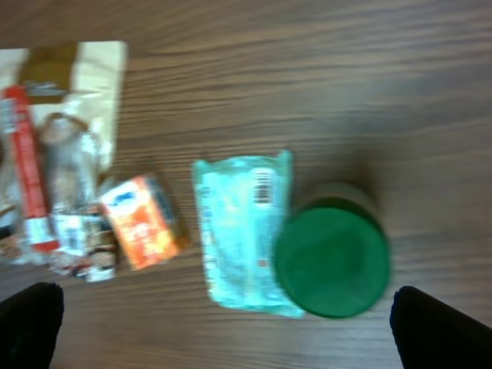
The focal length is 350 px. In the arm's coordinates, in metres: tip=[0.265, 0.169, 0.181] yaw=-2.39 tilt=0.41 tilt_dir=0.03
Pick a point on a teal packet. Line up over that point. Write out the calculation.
Teal packet: pixel (242, 182)
Going straight down, the gripper lands at: (304, 184)
Offset right in the picture ~ -0.046 m
Offset up in the picture ~ 0.002 m
Picture right, in the arm's axes = (cos(yaw), sin(yaw)) = (cos(-2.39), sin(-2.39)) = (-0.731, -0.683)
Picture up, in the arm's axes = (-sin(yaw), cos(yaw)) = (0.683, -0.731)
Move = offset right * picture right + offset up * picture up = -0.046 * (-0.731, -0.683) + 0.002 * (0.683, -0.731) = (0.035, 0.030) m
Goal = tip + move = (0.265, 0.169) + (0.035, 0.030) = (0.300, 0.199) m
Distance to move = sqrt(0.035**2 + 0.030**2) = 0.046 m
Lined up before moving (within 0.02 m)? 0.046 >= 0.02, so no
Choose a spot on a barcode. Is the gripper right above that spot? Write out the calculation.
Barcode: pixel (7, 112)
Going straight down, the gripper lands at: (304, 184)
Offset right in the picture ~ -0.276 m
Offset up in the picture ~ 0.057 m
Picture right, in the arm's axes = (cos(yaw), sin(yaw)) = (cos(-2.39), sin(-2.39)) = (-0.731, -0.683)
Picture up, in the arm's axes = (-sin(yaw), cos(yaw)) = (0.683, -0.731)
Move = offset right * picture right + offset up * picture up = -0.276 * (-0.731, -0.683) + 0.057 * (0.683, -0.731) = (0.241, 0.147) m
Goal = tip + move = (0.265, 0.169) + (0.241, 0.147) = (0.506, 0.316) m
Distance to move = sqrt(0.241**2 + 0.147**2) = 0.282 m
Lined up (within 0.02 m)? 0.282 >= 0.02, so no
